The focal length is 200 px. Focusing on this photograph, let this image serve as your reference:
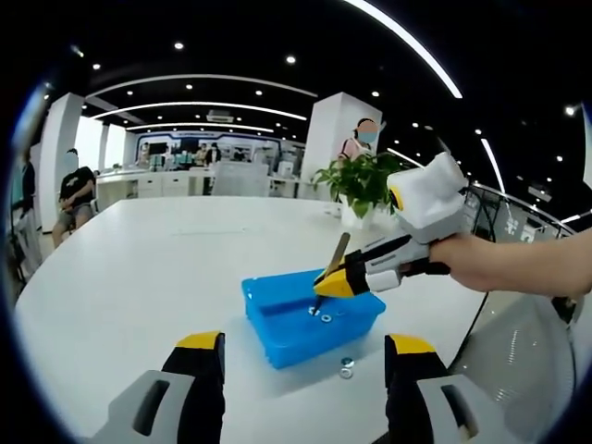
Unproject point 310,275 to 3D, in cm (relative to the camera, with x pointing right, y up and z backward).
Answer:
(0.6, -5.4, -30.7)

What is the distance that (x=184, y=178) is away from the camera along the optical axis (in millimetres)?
2018

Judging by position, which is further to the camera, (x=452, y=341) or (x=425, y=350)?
(x=452, y=341)

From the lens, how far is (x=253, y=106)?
358.2cm

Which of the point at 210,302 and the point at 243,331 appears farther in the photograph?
the point at 210,302

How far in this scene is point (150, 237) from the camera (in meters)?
0.413

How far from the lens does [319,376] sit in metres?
0.187

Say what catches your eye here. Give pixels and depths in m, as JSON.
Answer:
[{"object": "washers", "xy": [325, 317], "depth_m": 0.283}, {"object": "container", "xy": [278, 319], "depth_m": 0.264}, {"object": "tweezers", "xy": [332, 264], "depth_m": 0.222}, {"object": "potted plant", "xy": [363, 185], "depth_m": 0.668}]

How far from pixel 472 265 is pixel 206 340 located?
22.2 centimetres

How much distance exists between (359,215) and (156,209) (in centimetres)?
84.0

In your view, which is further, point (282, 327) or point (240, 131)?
point (240, 131)

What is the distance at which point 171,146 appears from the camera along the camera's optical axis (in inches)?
144.06

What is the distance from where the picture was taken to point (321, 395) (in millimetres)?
161

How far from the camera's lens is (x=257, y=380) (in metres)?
0.167

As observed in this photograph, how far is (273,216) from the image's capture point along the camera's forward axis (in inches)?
30.33

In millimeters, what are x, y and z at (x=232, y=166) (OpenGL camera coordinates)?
(-648, 656, -1527)

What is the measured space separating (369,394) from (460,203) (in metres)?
0.224

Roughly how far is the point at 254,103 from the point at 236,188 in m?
3.351
